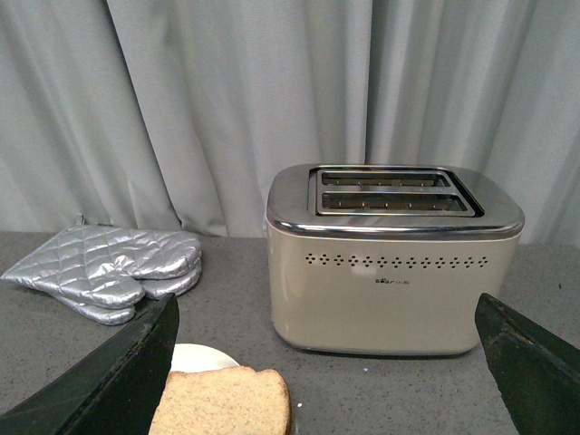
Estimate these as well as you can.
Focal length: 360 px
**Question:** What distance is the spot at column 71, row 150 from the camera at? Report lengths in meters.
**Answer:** Close to 0.587 m.

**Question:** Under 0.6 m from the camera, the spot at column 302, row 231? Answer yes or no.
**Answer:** yes

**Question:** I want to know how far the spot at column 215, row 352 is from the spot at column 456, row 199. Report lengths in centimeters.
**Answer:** Just about 30.9 cm.

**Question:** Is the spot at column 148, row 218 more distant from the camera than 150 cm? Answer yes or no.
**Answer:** no

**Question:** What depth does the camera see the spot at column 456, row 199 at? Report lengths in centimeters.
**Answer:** The depth is 36.7 cm.

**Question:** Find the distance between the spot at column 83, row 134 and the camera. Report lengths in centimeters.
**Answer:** Close to 56.0 cm.

